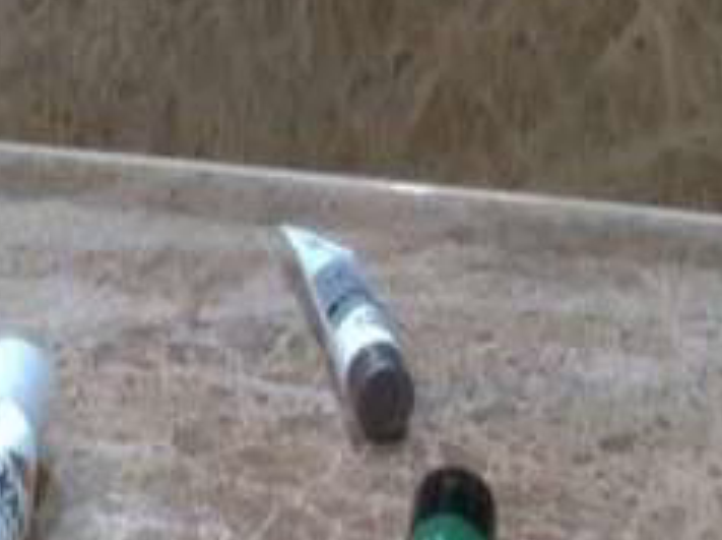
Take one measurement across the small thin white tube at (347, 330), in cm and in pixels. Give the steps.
Real span ≈ 2.5 cm
Endpoints: (321, 342), (389, 313)
Span in the image = √((389 − 321)² + (342 − 313)²) = 74 px
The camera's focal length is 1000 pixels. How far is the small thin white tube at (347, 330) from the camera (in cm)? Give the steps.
Depth = focal length × real span / span in the image = 1000 × 2.5 / 74 = 33.8 cm
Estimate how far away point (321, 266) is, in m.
0.38
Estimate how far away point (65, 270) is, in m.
0.40
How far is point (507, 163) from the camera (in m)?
0.47
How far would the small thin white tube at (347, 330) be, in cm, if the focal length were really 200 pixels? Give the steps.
Depth = focal length × real span / span in the image = 200 × 2.5 / 74 = 6.8 cm
